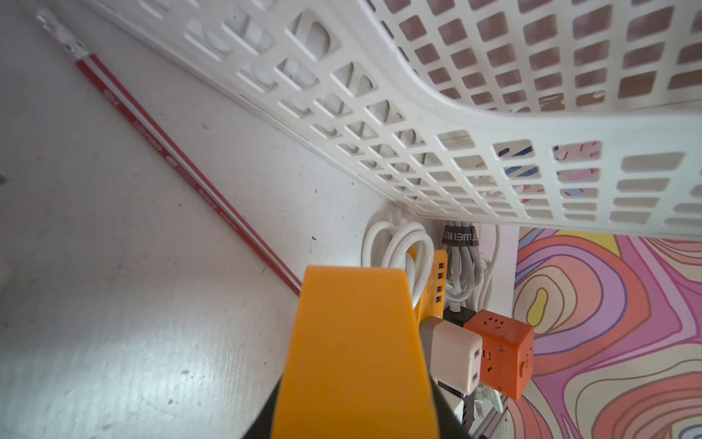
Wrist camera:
Query: Of the two, the spot at pixel (120, 342) and the strip at (432, 291), which is closest to the camera?
Result: The spot at pixel (120, 342).
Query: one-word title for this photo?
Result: Desktop
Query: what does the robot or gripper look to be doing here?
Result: reaching toward a red pencil
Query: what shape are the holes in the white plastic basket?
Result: rounded rectangles
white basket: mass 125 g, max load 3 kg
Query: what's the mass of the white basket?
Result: The white basket's mass is 125 g.
Query: Need the farther of the spot at pixel (581, 274) and the spot at pixel (501, 346) from the camera.
Result: The spot at pixel (581, 274).
